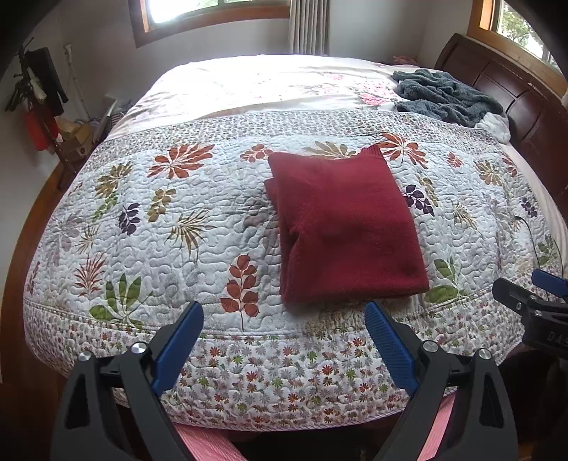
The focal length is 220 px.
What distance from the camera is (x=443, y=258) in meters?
0.324

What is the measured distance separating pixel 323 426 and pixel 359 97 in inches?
37.72

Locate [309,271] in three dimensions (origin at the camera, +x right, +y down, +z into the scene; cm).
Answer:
(3.3, 4.0, 28.3)

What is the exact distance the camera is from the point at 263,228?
1.208 feet

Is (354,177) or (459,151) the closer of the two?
(354,177)

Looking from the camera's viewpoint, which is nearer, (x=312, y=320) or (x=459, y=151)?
(x=312, y=320)

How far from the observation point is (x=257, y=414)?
0.217 m

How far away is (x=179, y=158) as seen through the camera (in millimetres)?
475

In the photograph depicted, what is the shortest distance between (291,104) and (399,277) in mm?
645

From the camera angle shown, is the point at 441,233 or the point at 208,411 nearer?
the point at 208,411

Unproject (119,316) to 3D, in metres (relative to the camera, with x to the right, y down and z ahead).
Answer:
(-0.263, 0.121, 0.260)

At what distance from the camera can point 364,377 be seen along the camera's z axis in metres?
0.237

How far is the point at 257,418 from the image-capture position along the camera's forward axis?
215mm

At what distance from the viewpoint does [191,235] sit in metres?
0.351

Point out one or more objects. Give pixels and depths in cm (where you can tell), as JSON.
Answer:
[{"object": "grey fluffy blanket", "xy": [443, 94], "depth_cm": 63.0}, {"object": "floral quilt", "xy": [170, 220], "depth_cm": 36.7}, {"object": "dark wooden headboard", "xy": [514, 96]}, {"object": "dark red knit garment", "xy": [344, 227], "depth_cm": 31.4}, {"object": "white cloth", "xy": [495, 126]}]

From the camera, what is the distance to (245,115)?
23.63 inches

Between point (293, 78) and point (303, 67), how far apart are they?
0.216 m

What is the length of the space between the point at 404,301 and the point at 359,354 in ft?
0.376
